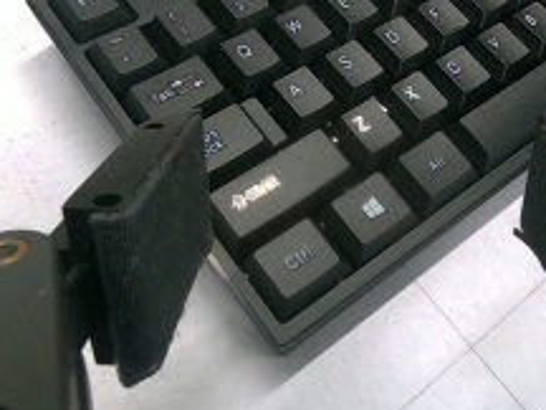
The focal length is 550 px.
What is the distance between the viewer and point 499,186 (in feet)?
0.495

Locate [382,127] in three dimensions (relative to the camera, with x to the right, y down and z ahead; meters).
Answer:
(0.031, -0.022, 0.151)

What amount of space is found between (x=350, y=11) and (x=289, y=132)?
0.046m

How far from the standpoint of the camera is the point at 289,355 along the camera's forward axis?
14.0 cm

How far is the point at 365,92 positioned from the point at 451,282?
0.060 m

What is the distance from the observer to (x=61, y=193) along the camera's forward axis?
15.7 cm

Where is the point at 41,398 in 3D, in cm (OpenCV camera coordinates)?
(-2.3, 1.9, 5.7)

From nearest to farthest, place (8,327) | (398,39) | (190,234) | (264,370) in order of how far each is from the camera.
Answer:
1. (8,327)
2. (190,234)
3. (264,370)
4. (398,39)

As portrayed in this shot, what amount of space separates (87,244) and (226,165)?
0.067 meters

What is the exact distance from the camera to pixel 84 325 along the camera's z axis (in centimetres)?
7.9

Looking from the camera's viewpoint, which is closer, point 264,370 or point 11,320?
point 11,320

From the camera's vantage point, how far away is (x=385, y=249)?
0.461ft

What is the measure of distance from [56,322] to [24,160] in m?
0.107

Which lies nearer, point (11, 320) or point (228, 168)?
point (11, 320)

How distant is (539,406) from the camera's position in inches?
5.38

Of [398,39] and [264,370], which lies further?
[398,39]

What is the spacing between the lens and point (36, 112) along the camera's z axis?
16.9 cm

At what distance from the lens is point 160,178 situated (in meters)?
0.087

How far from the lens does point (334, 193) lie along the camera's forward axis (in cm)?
14.6

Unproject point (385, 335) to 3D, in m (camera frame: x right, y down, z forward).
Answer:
(0.030, 0.035, 0.144)

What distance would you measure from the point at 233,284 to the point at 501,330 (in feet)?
0.245

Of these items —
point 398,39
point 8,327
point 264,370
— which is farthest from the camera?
point 398,39
